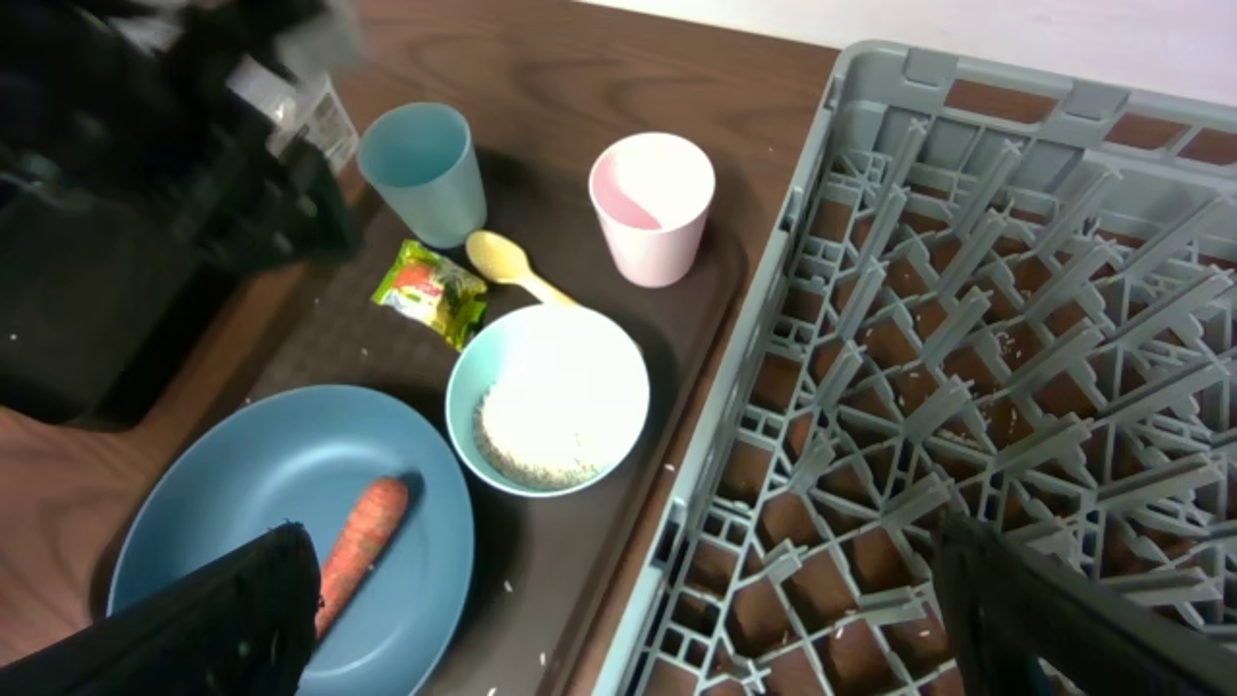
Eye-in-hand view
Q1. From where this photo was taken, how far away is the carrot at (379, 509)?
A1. 367 mm

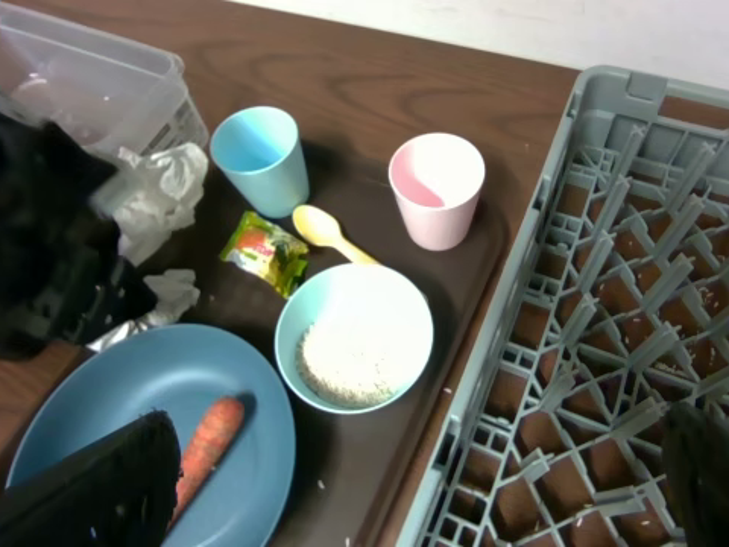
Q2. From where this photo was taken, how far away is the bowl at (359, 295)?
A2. 412 mm

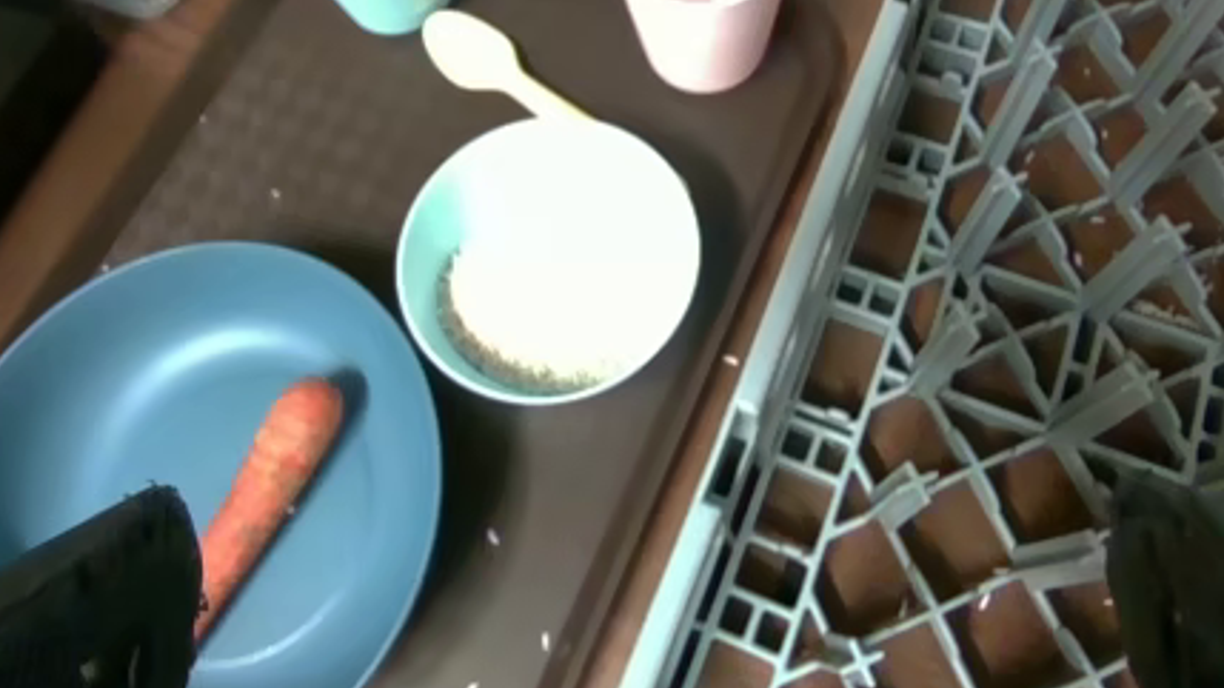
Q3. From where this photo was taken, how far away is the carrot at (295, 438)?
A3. 364 mm

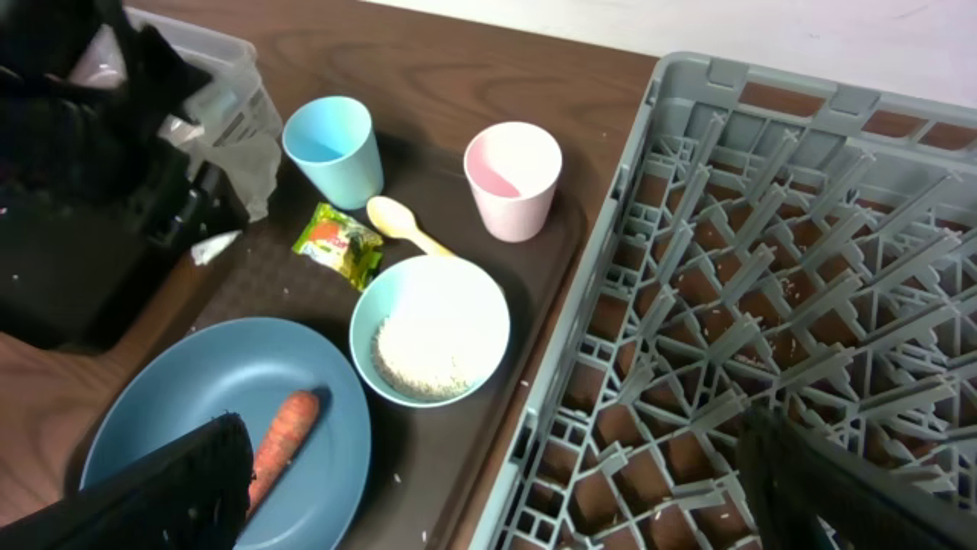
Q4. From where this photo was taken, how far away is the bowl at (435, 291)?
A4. 411 mm

